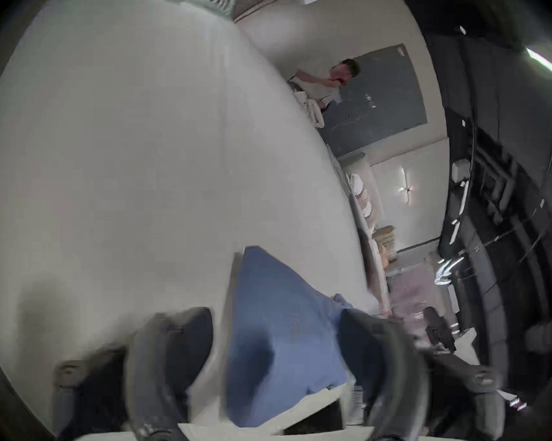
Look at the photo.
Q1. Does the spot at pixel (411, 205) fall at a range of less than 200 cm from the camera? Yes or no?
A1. no

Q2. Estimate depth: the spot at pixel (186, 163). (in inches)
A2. about 5.7 in

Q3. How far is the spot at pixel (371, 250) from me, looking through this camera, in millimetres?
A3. about 1923 mm

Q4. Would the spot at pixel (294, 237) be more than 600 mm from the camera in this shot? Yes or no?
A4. no

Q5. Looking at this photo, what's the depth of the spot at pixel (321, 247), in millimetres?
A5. about 377 mm

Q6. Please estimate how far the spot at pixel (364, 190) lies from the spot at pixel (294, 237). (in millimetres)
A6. about 3127 mm

